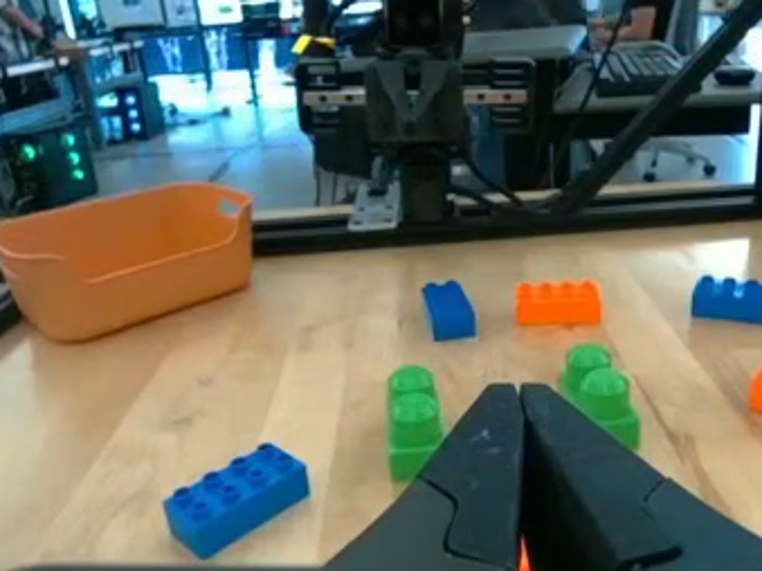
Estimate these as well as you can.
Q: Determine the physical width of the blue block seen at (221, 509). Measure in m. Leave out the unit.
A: 0.033
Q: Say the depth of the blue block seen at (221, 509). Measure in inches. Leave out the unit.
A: 13.4
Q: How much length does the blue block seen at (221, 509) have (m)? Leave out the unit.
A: 0.066
